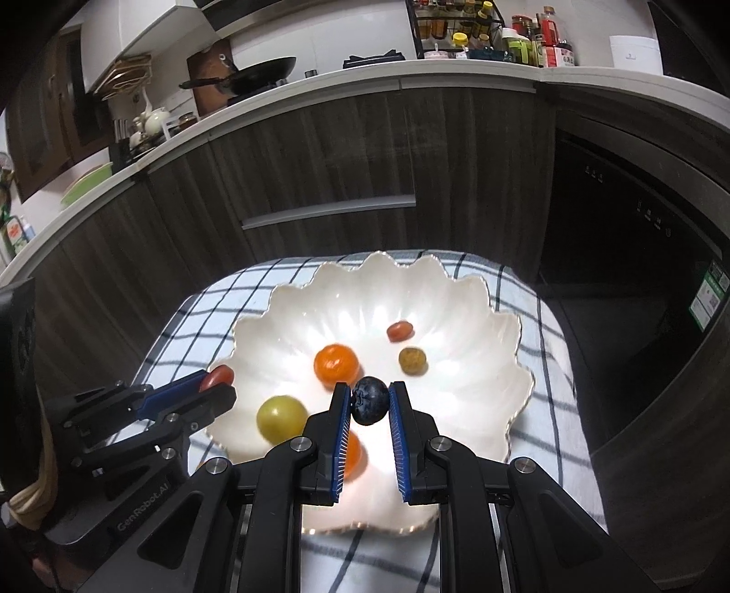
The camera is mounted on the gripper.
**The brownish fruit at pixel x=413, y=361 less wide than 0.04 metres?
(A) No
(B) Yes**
B

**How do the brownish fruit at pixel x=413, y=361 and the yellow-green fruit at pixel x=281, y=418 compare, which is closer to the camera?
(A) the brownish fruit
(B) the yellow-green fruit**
B

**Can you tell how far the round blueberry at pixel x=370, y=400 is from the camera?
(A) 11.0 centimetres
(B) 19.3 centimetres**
A

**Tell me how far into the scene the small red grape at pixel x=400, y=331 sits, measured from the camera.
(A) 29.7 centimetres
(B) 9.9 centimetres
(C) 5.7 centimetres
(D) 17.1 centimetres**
A

